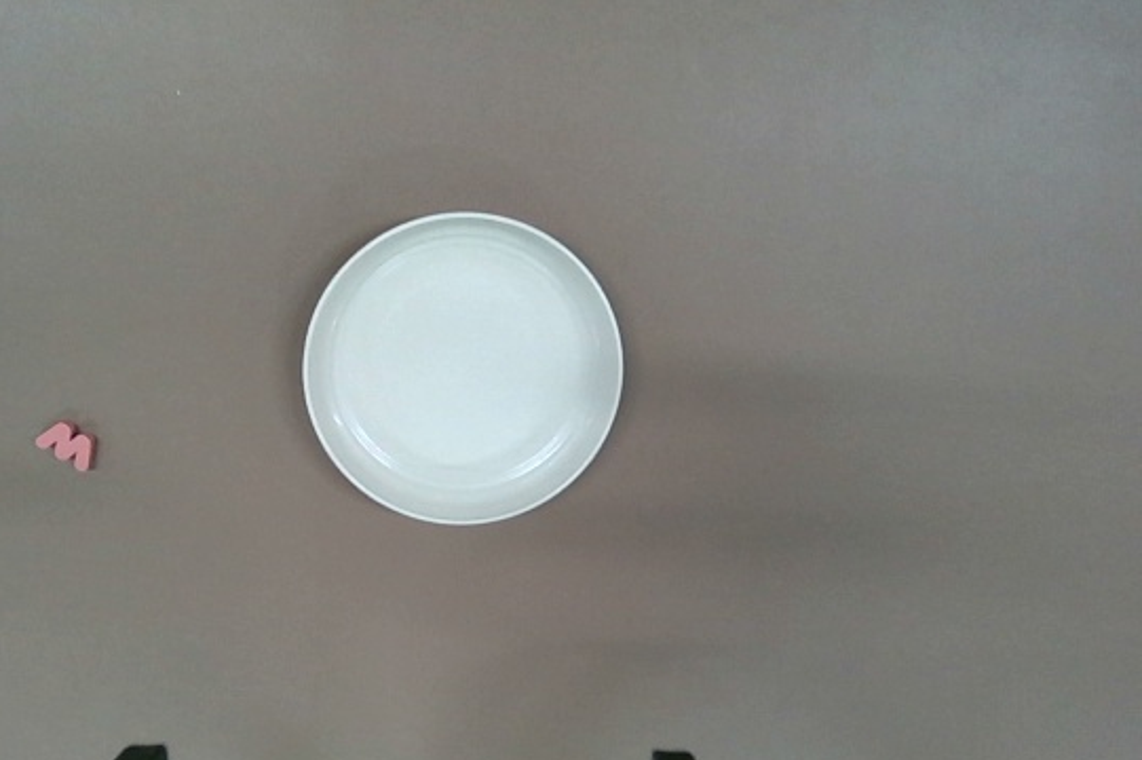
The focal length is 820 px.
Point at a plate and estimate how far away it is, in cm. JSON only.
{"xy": [463, 340], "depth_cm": 51.8}
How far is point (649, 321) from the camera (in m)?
0.523
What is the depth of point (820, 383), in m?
0.545
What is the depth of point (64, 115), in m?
0.463
